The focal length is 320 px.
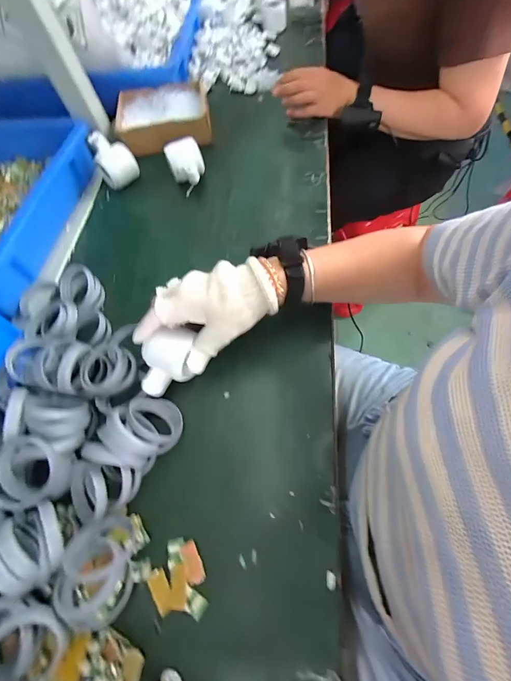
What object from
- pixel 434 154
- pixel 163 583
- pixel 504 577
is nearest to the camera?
pixel 504 577

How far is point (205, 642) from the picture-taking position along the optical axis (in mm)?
291

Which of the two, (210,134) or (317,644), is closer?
(317,644)

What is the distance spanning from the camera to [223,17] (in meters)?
0.778

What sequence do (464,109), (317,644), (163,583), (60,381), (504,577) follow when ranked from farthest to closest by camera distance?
1. (464,109)
2. (60,381)
3. (163,583)
4. (317,644)
5. (504,577)

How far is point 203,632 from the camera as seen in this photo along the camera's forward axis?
0.293 metres

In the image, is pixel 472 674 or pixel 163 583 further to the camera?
pixel 163 583

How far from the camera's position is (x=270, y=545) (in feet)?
1.039

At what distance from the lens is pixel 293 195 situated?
526mm

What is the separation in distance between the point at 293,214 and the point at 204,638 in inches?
20.51

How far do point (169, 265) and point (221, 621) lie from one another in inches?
17.53

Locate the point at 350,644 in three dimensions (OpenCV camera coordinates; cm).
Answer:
(11.7, 36.5, 40.6)

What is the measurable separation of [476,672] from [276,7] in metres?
1.156

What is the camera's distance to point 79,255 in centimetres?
54.3

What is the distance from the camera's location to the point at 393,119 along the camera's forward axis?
57.8 cm

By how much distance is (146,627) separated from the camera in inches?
11.82

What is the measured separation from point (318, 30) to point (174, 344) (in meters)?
0.918

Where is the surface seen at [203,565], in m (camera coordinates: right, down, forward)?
(-0.047, 0.208, 0.315)

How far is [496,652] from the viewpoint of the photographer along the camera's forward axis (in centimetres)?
16.9

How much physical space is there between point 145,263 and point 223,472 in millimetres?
355

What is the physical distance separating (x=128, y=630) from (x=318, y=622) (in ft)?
0.543

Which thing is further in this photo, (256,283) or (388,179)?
(388,179)

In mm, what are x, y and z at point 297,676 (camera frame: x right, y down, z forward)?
(35, 270, 275)
